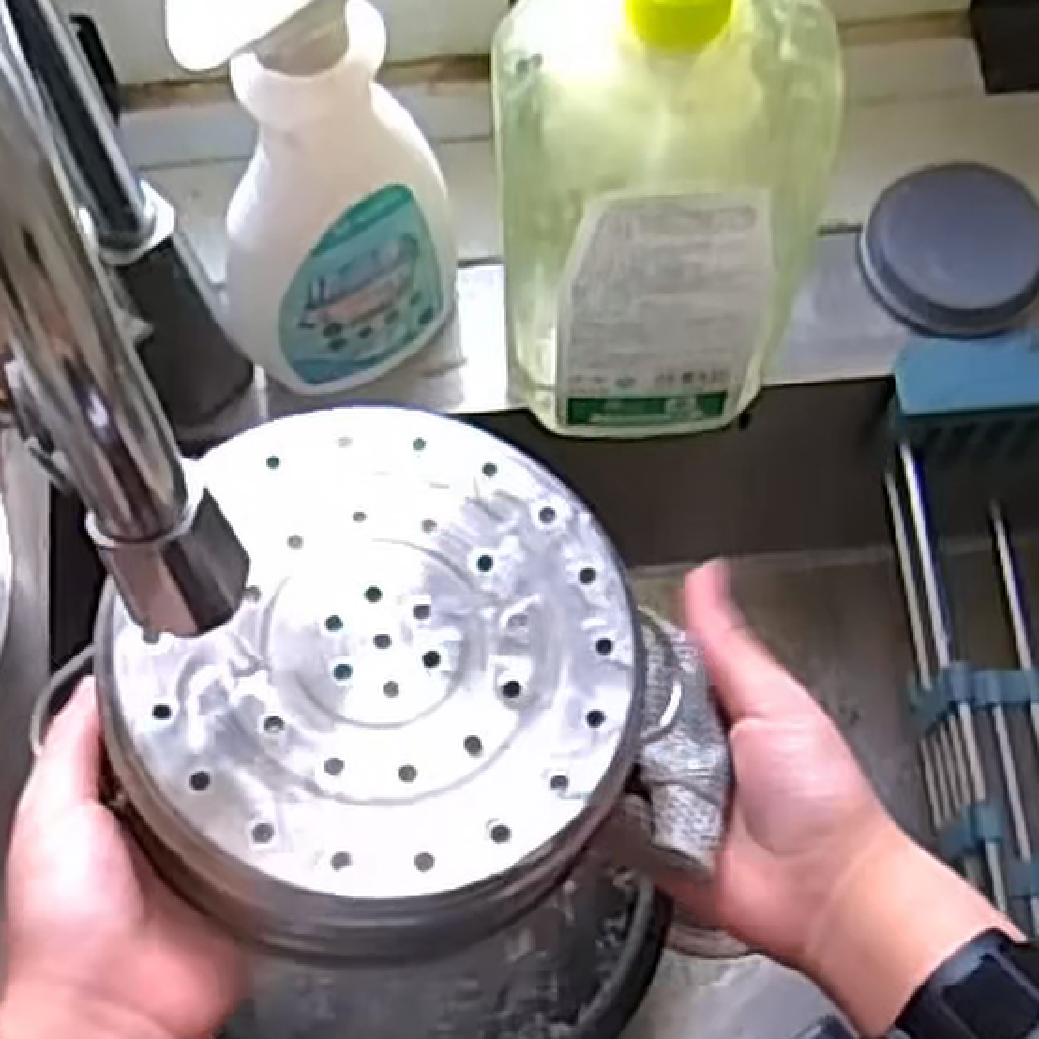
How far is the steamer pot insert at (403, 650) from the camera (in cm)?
44.9
